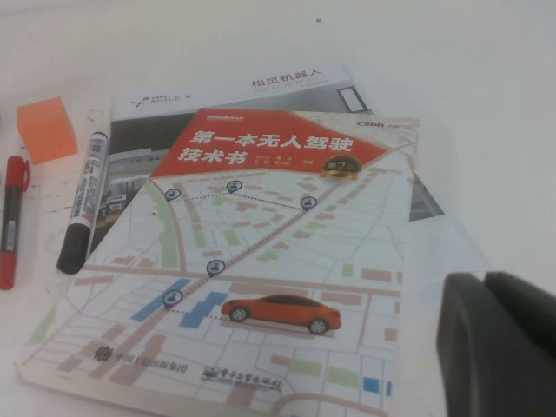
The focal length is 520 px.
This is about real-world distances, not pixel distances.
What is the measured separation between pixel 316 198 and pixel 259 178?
44 mm

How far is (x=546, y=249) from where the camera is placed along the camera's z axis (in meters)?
0.301

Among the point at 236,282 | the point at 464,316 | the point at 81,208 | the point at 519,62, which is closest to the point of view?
the point at 464,316

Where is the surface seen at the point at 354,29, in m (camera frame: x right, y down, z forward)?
(0.091, -0.203, 0.578)

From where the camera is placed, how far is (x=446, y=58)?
498mm

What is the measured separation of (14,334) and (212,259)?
118 millimetres

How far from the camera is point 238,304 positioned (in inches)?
10.65

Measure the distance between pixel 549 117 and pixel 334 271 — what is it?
0.785ft

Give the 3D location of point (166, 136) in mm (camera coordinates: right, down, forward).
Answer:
(-87, -65, 436)

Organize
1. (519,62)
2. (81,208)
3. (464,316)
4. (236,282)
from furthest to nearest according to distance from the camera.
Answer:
(519,62) → (81,208) → (236,282) → (464,316)

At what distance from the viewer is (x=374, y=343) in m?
0.247

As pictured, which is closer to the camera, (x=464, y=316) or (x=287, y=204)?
(x=464, y=316)

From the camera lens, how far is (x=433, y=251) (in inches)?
12.09

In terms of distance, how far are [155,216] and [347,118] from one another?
0.164 meters

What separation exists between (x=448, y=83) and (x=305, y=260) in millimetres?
260

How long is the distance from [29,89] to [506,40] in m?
0.480

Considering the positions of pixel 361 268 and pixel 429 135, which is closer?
pixel 361 268

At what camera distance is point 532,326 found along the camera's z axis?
0.080 m

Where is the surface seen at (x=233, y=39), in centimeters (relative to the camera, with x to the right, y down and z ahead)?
(-4.3, -19.7, 59.3)

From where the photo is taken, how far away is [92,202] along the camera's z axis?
368mm

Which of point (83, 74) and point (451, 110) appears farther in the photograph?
point (83, 74)

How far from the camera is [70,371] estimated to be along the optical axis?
0.252 meters

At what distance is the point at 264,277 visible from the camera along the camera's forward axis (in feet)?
0.929
